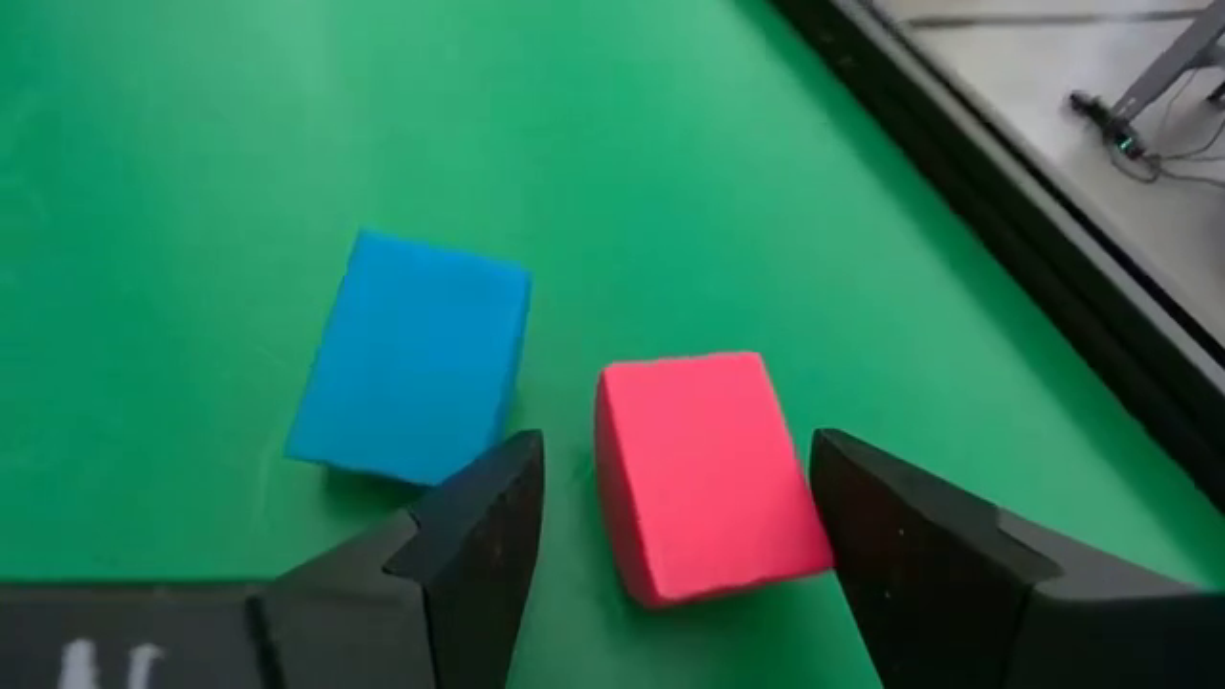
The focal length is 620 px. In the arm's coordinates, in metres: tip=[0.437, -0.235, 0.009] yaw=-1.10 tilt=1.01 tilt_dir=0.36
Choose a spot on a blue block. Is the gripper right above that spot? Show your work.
Blue block: at (414, 358)
Spot straight below the gripper: (675, 454)
Gap right in the image ~ -0.046 m
Gap up in the image ~ 0.007 m
Image right, in the arm's axes = (cos(yaw), sin(yaw)) = (cos(-1.10), sin(-1.10)) = (0.454, -0.891)
Image up, in the arm's axes = (-sin(yaw), cos(yaw)) = (0.891, 0.454)
Move = gap right * image right + gap up * image up = -0.046 * (0.454, -0.891) + 0.007 * (0.891, 0.454) = (-0.015, 0.044) m
Target = tip + move = (0.437, -0.235) + (-0.015, 0.044) = (0.422, -0.191) m
Distance to move = sqrt((-0.015)**2 + 0.044**2) = 0.046 m
Lined up (within 0.02 m)? 0.046 >= 0.02, so no
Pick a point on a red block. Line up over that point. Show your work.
Red block: at (707, 475)
Spot straight below the gripper: (675, 454)
Gap right in the image ~ 0.001 m
Gap up in the image ~ -0.009 m
Image right, in the arm's axes = (cos(yaw), sin(yaw)) = (cos(-1.10), sin(-1.10)) = (0.454, -0.891)
Image up, in the arm's axes = (-sin(yaw), cos(yaw)) = (0.891, 0.454)
Move = gap right * image right + gap up * image up = 0.001 * (0.454, -0.891) + (-0.009) * (0.891, 0.454) = (-0.008, -0.005) m
Target = tip + move = (0.437, -0.235) + (-0.008, -0.005) = (0.429, -0.240) m
Distance to move = sqrt((-0.008)**2 + (-0.005)**2) = 0.009 m
Lined up already (within 0.02 m)? 0.009 < 0.02, so yes
